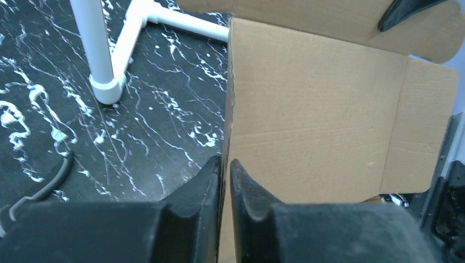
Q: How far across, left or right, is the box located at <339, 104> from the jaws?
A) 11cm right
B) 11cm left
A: A
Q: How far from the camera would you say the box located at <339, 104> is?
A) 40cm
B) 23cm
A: B
